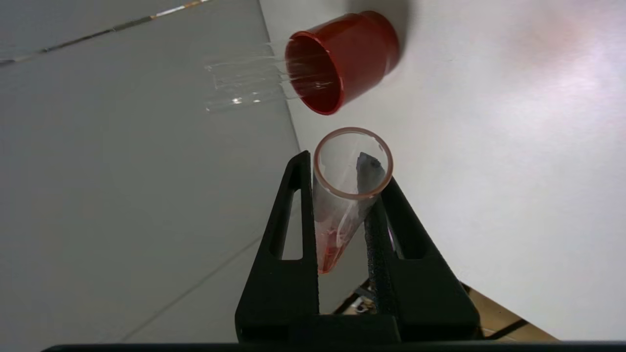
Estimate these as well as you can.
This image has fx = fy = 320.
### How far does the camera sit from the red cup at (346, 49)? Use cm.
27.5cm

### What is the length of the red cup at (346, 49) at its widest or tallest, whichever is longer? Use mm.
114mm

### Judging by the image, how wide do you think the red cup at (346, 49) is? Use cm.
7.3cm

